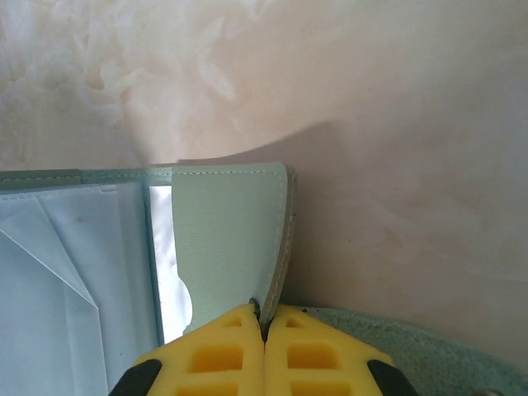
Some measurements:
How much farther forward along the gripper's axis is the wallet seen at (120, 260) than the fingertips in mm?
36 mm
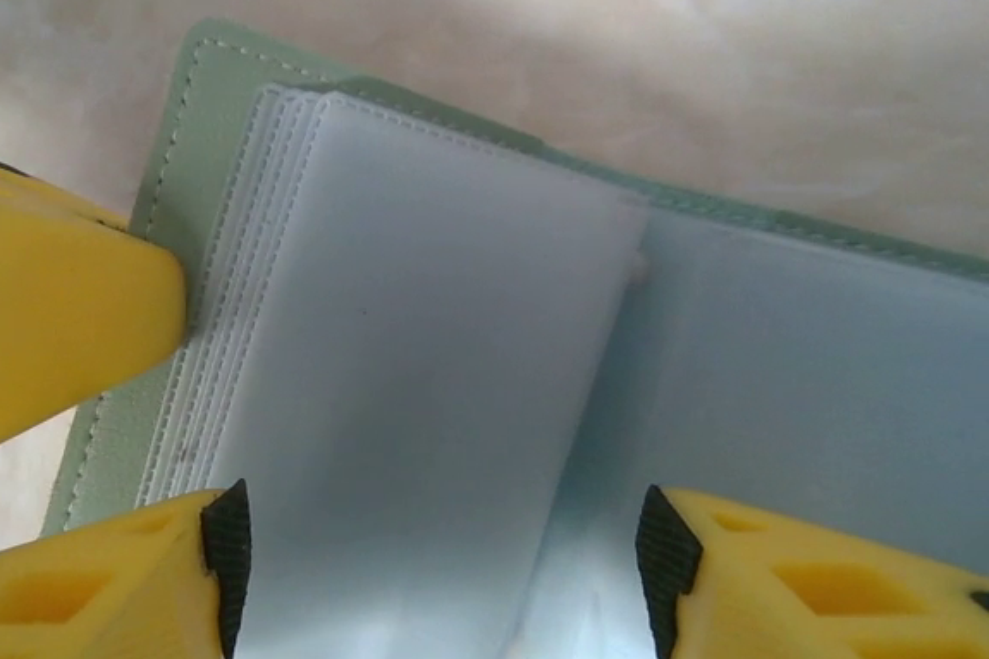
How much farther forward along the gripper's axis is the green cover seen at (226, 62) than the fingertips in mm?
32 mm
